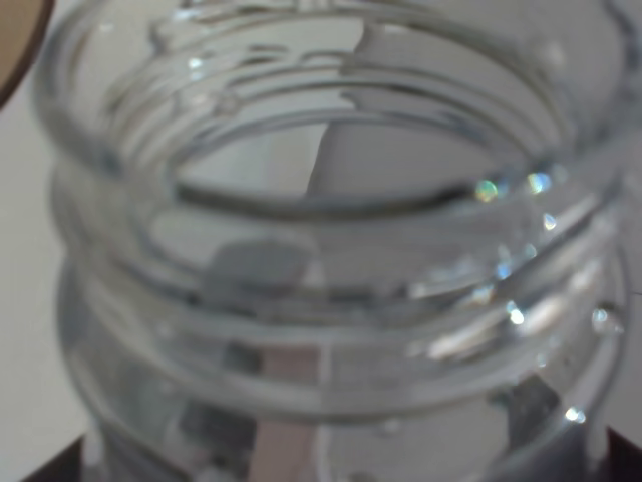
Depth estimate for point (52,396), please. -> Approximately 22.6 cm.
